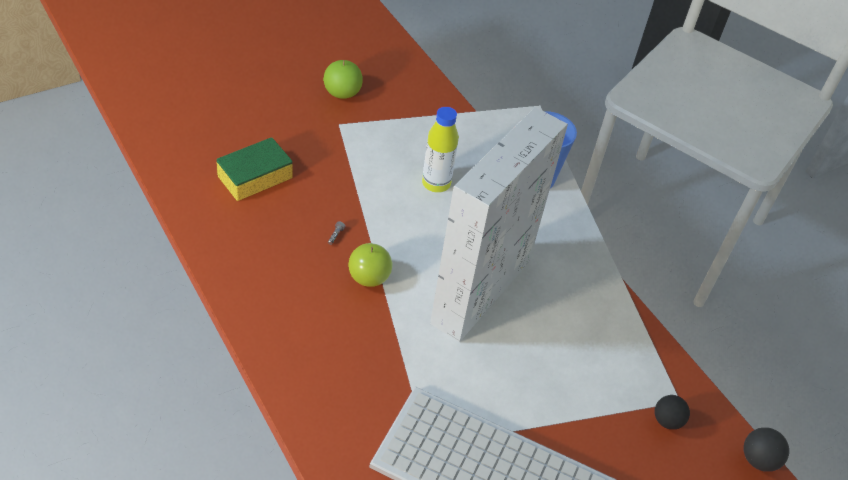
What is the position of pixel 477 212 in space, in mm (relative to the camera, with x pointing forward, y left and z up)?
(1170, -65, 33)

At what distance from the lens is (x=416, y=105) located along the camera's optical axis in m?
1.685

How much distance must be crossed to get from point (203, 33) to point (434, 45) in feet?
4.712

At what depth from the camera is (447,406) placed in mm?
1273

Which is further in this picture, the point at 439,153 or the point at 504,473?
the point at 439,153

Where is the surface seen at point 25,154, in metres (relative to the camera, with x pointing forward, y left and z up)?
(2.621, 1.078, 0.231)

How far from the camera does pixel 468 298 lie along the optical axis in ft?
4.220

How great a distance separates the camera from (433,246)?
1.475 m

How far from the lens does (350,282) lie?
141.6cm

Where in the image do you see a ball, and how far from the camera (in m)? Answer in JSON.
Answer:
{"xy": [766, 449], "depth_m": 1.240}

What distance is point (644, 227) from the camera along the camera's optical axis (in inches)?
104.99

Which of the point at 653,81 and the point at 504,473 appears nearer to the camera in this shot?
the point at 504,473

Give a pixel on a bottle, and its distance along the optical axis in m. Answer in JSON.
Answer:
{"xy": [441, 151], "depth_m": 1.482}

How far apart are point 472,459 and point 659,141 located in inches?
74.25

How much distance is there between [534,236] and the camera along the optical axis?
141.8cm

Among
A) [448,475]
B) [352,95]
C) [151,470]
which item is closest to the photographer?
[448,475]

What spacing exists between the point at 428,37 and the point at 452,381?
199.7 cm

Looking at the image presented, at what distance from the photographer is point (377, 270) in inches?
54.07

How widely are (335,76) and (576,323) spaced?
1.932ft
